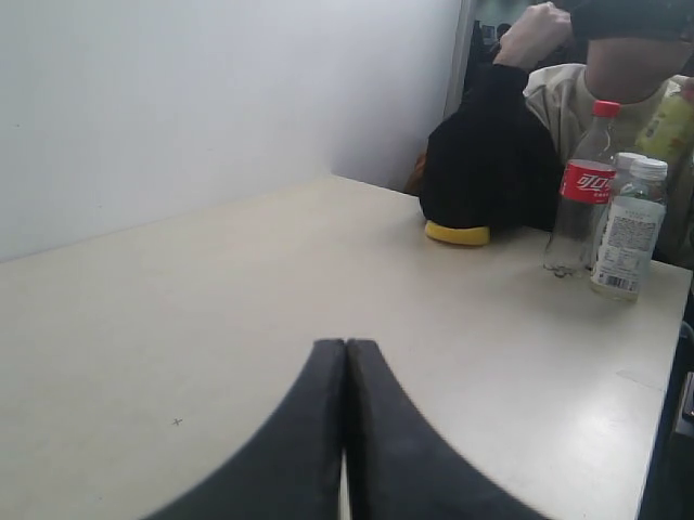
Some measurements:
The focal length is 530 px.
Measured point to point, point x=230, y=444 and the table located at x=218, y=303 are 8.7 in apart.
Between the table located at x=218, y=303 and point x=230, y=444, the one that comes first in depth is point x=230, y=444.
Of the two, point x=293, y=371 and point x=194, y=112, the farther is point x=194, y=112.
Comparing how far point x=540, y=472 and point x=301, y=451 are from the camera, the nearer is point x=301, y=451.
